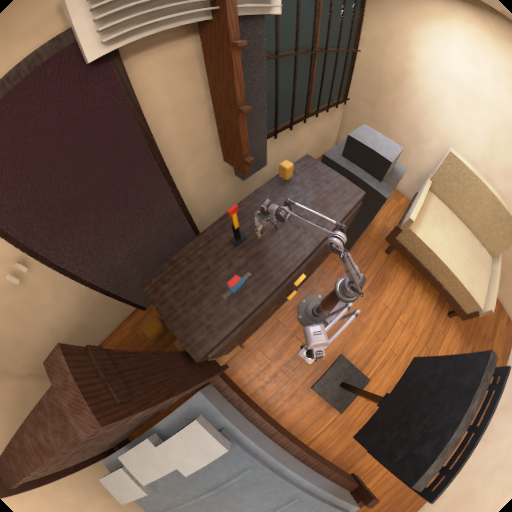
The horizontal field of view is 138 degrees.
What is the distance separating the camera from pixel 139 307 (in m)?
1.934

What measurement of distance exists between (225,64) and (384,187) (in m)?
1.424

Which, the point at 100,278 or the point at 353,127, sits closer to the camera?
the point at 100,278

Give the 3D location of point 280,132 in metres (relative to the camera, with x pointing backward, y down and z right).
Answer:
(-1.867, -1.233, 0.245)

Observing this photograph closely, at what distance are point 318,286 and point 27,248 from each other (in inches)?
94.30

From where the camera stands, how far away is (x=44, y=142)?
1.615 ft

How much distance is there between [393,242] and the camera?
200.2 cm

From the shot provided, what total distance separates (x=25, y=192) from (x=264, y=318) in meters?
1.735

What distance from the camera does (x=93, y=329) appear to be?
5.450 feet

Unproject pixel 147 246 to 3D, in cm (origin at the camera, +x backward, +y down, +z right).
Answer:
(-150.5, -7.4, -84.4)

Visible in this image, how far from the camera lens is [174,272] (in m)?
1.205

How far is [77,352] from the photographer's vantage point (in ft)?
1.175

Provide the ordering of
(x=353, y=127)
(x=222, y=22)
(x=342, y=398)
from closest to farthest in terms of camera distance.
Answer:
(x=222, y=22)
(x=342, y=398)
(x=353, y=127)

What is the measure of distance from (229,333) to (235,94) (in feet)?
4.220

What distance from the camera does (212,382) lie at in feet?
4.907

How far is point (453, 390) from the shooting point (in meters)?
0.436

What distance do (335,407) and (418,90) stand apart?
11.387 feet

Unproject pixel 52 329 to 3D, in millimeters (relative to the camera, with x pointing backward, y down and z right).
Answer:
(-1181, 650, -1801)

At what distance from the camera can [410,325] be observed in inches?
72.76

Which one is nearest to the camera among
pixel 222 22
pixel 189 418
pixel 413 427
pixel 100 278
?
pixel 413 427

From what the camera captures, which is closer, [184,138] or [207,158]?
[184,138]

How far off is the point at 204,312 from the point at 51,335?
5.381 feet

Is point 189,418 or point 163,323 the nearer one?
point 189,418
